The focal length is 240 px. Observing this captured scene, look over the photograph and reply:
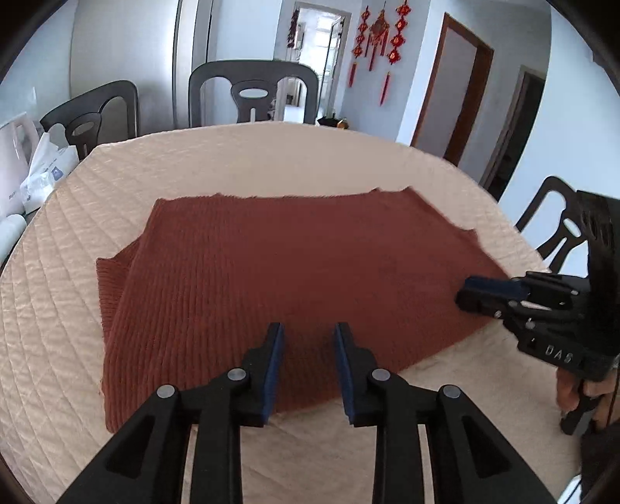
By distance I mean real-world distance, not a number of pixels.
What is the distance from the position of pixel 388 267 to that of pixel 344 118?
141.30 inches

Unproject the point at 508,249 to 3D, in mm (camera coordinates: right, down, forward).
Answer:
(324, -28, 281)

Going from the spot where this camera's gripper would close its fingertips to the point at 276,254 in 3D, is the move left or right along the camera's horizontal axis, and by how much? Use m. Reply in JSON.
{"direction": "left", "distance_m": 0.022}

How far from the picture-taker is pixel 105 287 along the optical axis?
5.03 inches

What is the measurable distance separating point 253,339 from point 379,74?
3091 mm

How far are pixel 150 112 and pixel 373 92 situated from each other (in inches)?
102.11

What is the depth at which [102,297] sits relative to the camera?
12.2cm

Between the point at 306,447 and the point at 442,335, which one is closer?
the point at 306,447

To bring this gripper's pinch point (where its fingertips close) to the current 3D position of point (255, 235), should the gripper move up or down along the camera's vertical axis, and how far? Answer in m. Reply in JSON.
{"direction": "up", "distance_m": 0.060}

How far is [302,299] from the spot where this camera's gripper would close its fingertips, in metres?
0.025

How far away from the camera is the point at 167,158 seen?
0.313 m

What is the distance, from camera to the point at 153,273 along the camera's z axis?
0.143 m

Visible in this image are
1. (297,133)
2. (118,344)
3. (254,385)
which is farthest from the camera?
(297,133)

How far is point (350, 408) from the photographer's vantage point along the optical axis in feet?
0.230

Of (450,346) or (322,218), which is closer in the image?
(450,346)

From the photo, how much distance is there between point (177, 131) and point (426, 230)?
1.704ft

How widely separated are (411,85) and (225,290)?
255.4 cm

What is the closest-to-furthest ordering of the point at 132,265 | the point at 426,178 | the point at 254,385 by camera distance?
the point at 254,385 < the point at 132,265 < the point at 426,178

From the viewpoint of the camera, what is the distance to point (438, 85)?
1.833 m

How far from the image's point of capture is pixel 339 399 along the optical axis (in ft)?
0.404

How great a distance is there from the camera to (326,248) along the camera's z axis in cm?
19.0

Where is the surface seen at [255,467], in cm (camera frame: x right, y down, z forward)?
(-2.7, 10.6, 9.1)

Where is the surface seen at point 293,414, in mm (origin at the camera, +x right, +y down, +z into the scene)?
(-7, 82, 115)

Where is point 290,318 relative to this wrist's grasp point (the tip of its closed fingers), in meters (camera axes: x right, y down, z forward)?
(-0.009, -0.004, 0.010)

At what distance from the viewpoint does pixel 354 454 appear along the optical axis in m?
0.101

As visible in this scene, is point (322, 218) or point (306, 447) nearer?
point (306, 447)

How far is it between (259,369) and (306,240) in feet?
0.412
